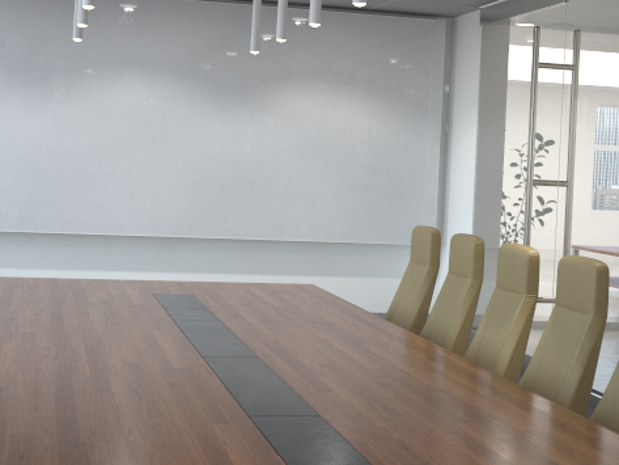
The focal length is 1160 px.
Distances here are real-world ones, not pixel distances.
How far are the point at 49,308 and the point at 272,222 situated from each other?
571cm

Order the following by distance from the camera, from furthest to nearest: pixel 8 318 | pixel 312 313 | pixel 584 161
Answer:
pixel 584 161 → pixel 312 313 → pixel 8 318

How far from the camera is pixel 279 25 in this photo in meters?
7.82

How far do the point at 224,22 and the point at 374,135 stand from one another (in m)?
2.02

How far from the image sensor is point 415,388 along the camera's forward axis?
4.84 meters

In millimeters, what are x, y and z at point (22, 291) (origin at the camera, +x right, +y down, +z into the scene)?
(-1835, 373, 7492)

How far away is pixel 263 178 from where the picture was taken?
1226 centimetres

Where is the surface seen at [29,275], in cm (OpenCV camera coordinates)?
(-287, 44, 1199)

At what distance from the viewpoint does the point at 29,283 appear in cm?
795

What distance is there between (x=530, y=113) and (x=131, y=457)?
726 centimetres

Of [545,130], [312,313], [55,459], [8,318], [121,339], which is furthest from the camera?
[545,130]

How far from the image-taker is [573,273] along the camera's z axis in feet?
18.8

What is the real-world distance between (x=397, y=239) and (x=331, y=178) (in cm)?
98

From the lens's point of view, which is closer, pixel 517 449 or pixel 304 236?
pixel 517 449

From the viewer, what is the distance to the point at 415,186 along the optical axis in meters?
12.6

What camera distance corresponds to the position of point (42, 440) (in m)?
3.68

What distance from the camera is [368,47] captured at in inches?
489

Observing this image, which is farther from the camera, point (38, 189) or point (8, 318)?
point (38, 189)

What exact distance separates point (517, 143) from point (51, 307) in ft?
18.0

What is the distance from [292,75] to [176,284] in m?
4.52

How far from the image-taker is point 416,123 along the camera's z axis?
41.3 feet

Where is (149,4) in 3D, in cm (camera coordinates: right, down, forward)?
(-165, -235, 1186)

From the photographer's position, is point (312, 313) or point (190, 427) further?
point (312, 313)
